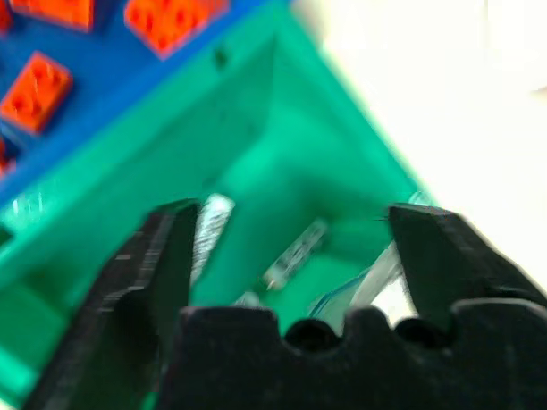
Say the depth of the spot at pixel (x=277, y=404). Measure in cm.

~4.7 cm

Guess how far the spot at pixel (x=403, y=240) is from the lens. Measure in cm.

~9.4 cm

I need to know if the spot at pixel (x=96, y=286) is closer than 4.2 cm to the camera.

no

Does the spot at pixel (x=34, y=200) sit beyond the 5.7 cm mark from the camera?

yes

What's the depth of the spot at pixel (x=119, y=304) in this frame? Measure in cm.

~6.4 cm

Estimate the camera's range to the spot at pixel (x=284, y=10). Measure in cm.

~12.5 cm

